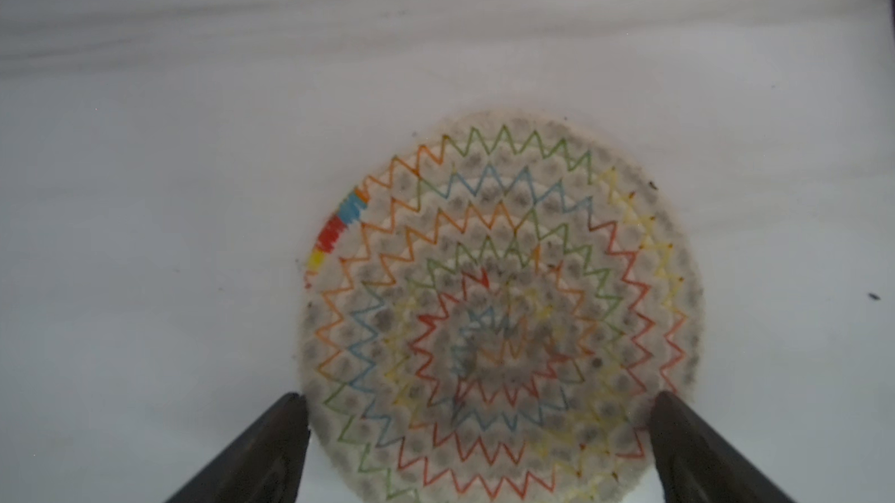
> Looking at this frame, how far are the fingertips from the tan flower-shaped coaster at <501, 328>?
It measures 2.2 centimeters.
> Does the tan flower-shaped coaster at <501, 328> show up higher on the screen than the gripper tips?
Yes.
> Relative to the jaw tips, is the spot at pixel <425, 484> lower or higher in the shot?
The spot at pixel <425, 484> is lower in the shot.
